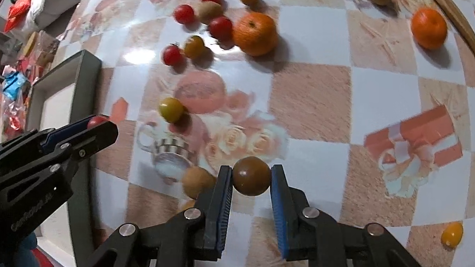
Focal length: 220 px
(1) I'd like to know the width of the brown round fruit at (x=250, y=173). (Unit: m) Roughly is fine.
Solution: 0.02 metres
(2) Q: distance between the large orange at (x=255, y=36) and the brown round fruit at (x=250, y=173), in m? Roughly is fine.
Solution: 0.10 metres
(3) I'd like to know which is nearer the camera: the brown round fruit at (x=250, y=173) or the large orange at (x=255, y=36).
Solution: the brown round fruit
